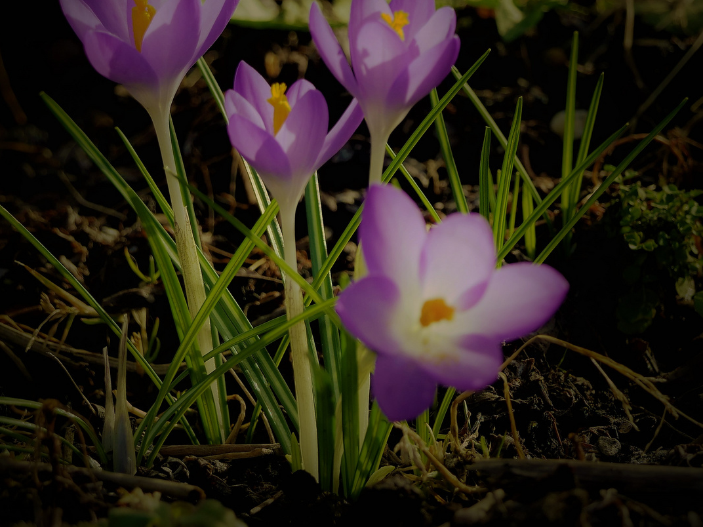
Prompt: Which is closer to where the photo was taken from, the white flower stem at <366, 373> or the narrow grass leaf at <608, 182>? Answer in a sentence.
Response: Measured from the camera, the closer of the white flower stem at <366, 373> and the narrow grass leaf at <608, 182> is the white flower stem.

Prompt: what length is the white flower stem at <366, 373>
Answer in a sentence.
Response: In real life, the white flower stem at <366, 373> is about 6.0cm long.

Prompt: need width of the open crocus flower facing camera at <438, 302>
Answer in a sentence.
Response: A grasp on the open crocus flower facing camera at <438, 302> requires a jaw opening of about 3.7cm.

